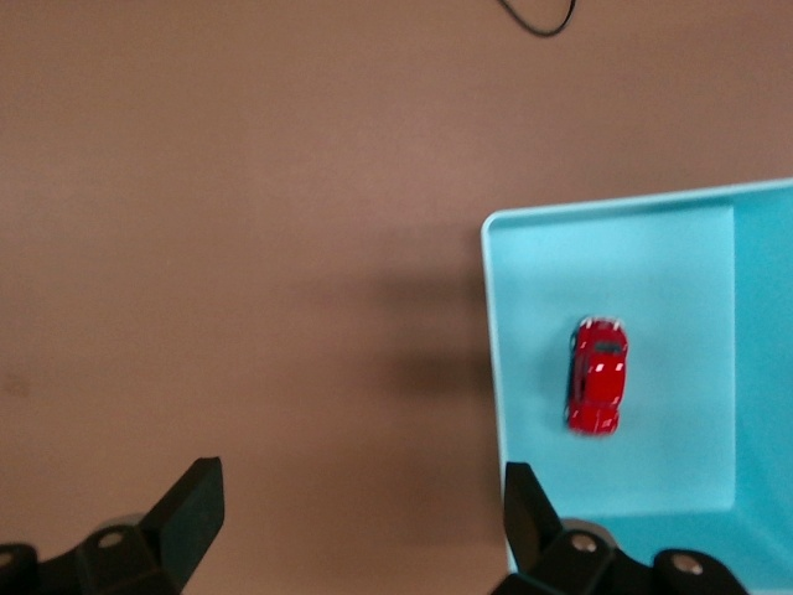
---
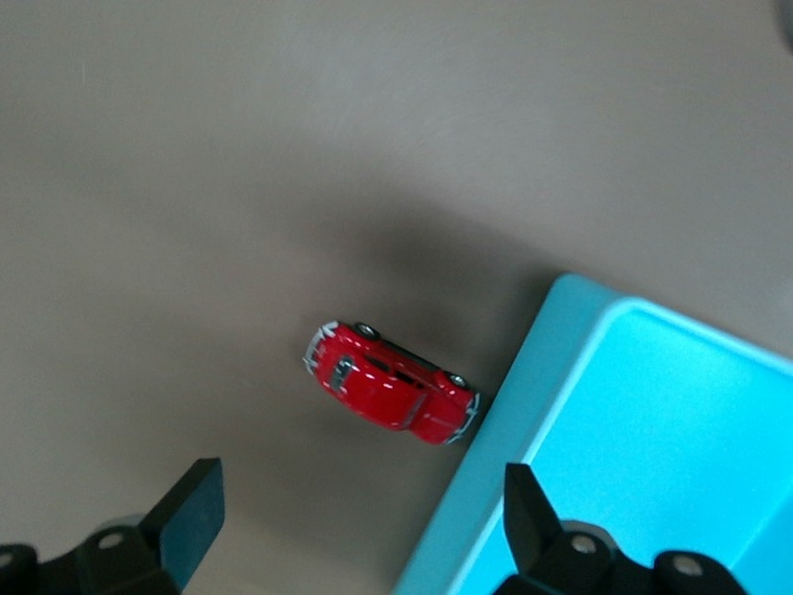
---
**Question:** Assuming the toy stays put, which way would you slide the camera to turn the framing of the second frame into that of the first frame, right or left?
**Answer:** Left

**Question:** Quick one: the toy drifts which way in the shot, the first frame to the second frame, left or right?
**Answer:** Left

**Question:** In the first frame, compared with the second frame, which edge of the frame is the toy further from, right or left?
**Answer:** Left

